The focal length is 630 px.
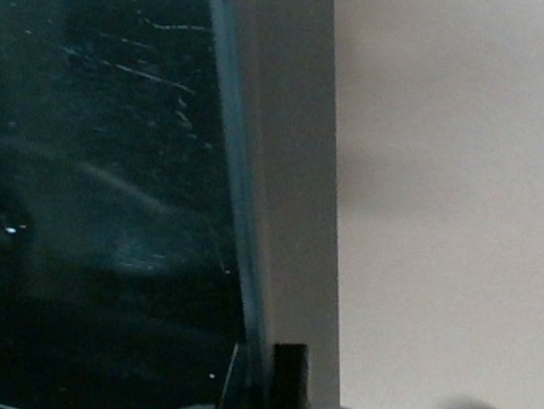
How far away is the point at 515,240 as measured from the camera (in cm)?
30.0

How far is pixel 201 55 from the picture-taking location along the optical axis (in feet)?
0.774

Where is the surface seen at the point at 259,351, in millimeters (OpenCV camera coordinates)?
(-2, 32, 140)

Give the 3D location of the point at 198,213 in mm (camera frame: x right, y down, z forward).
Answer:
(-31, 3, 268)

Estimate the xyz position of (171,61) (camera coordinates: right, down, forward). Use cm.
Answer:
(-3.9, -5.5, 24.0)

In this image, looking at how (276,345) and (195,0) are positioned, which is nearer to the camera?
(276,345)

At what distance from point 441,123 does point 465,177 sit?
3.0 centimetres

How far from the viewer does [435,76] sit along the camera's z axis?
272 mm

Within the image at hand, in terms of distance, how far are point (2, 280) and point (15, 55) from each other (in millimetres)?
115

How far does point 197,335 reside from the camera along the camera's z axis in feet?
0.958

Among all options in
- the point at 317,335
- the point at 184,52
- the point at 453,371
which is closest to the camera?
the point at 317,335

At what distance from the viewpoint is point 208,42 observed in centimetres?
23.2

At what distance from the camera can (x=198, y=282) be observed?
28.2cm

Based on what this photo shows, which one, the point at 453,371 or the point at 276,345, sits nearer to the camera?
the point at 276,345

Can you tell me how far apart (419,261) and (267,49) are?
208mm

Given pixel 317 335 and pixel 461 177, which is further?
pixel 461 177

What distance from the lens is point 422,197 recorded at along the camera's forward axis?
0.299m

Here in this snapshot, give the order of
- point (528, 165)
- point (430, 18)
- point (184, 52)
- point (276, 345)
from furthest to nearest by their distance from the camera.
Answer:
point (528, 165), point (430, 18), point (184, 52), point (276, 345)

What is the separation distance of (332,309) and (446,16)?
5.24 inches

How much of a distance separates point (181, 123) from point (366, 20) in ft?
0.303

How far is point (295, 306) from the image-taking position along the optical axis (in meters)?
0.171

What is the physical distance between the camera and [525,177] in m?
0.285

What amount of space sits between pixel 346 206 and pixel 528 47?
0.112 metres
